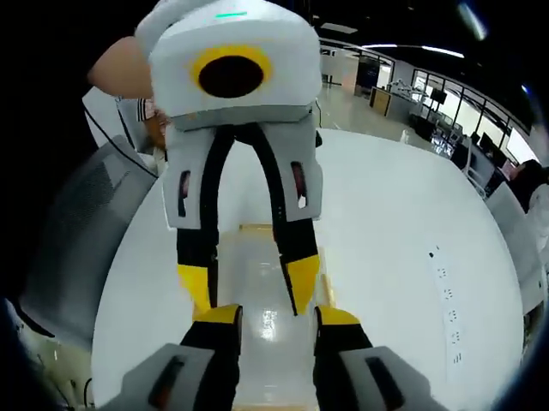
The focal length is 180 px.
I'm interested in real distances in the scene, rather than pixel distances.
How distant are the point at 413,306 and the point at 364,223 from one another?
164 mm

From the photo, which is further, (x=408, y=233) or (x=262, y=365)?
(x=408, y=233)

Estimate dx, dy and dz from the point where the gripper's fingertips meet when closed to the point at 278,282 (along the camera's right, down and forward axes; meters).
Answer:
(-0.008, 0.024, 0.092)

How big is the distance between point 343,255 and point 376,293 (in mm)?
74

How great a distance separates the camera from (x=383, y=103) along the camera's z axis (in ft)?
10.462

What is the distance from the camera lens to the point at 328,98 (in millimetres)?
3893

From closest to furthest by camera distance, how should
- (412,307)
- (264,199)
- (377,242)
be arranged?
(412,307), (377,242), (264,199)

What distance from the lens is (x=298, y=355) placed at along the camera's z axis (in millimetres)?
160

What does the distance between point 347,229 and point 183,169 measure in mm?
254

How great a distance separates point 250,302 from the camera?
20.3 cm

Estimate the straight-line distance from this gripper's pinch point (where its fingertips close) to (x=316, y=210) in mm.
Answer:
67

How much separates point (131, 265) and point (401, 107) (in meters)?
5.111

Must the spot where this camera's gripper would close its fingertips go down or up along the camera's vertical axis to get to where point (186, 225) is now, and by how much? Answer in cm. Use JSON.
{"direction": "up", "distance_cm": 5.2}

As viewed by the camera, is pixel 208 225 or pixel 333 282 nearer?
pixel 208 225

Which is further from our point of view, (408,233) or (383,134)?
(383,134)

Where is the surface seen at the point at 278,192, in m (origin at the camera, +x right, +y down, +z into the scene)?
(0.002, -0.016, 0.103)

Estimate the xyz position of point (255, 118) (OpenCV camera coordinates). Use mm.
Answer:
(-11, -53, 84)

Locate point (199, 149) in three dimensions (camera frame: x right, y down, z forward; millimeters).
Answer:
(-44, -40, 91)

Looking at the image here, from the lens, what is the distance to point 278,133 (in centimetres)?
9.2

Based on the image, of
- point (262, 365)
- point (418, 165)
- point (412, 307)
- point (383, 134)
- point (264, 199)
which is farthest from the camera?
point (383, 134)

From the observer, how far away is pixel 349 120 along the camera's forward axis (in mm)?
2801

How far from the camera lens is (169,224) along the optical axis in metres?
0.098

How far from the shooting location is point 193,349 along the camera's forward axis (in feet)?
0.180

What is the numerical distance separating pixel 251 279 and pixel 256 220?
0.100m

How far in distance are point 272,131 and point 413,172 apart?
0.528 m

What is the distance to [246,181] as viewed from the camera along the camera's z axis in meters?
0.355

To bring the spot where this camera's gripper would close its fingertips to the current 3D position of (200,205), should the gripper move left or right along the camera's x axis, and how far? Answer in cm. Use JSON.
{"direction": "left", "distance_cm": 5.5}
